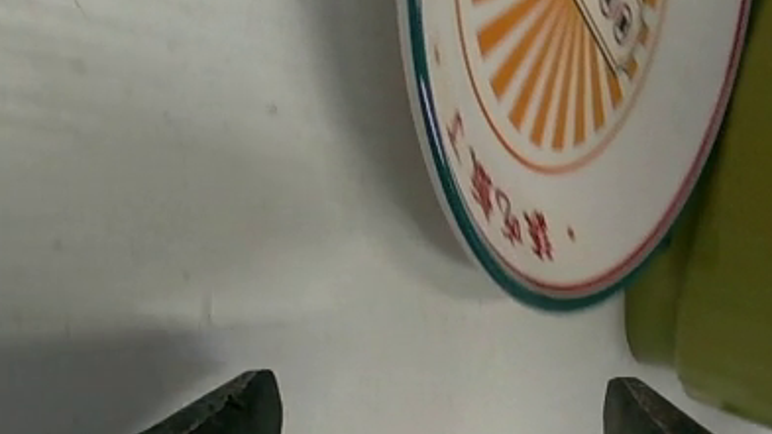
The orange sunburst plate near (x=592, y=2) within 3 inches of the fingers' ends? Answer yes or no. no
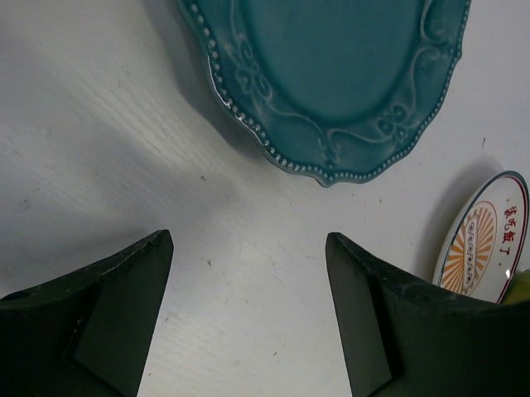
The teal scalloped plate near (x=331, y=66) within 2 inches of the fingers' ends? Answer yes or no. no
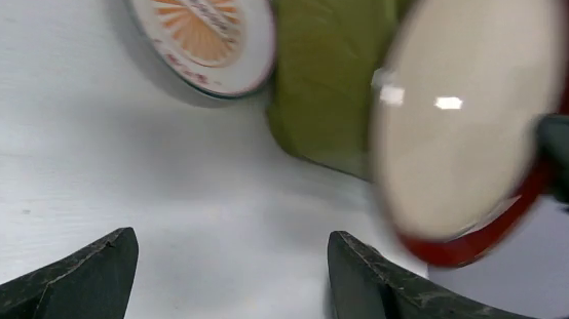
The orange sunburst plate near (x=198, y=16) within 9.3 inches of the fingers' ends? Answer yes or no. no
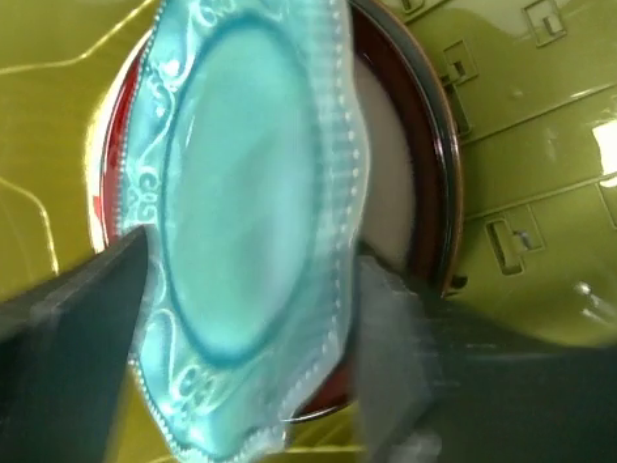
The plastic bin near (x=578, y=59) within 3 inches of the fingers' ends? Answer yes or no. no
